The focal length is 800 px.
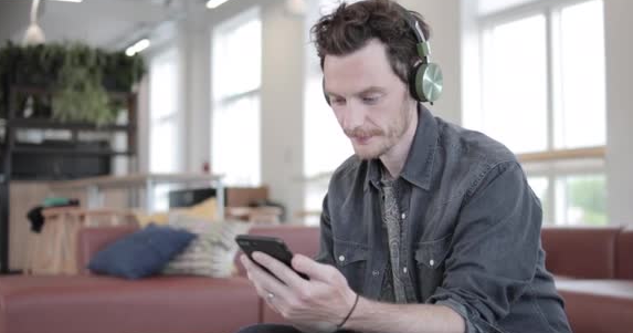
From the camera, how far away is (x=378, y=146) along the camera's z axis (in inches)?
62.2

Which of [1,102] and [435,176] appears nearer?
[435,176]

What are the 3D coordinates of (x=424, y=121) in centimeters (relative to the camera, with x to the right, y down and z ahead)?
(23, -9, 167)

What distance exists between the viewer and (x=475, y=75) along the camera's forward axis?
6479 millimetres

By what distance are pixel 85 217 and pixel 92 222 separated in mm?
263

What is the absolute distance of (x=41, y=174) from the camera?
30.4 feet

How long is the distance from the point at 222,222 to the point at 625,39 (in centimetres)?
278

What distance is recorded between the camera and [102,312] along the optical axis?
3.00 meters

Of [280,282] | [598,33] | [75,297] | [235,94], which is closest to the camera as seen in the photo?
[280,282]

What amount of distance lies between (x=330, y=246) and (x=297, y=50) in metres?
7.11

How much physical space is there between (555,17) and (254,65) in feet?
16.6

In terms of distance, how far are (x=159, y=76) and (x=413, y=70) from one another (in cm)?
1212

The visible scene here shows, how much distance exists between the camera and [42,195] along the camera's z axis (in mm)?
9025

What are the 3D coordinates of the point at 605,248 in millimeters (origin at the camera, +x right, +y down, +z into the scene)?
(1277, 361, 3549)

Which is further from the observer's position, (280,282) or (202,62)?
(202,62)

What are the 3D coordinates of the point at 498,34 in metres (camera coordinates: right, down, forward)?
(1.45, -1.04, 6.37)

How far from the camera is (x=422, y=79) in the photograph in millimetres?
1580

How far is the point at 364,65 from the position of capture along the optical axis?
5.06ft

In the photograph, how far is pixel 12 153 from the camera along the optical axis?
8974 mm

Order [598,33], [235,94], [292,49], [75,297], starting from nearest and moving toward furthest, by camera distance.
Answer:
[75,297] → [598,33] → [292,49] → [235,94]

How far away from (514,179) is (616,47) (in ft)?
12.7

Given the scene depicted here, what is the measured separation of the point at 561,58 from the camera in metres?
5.81

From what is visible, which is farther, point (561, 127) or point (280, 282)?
point (561, 127)
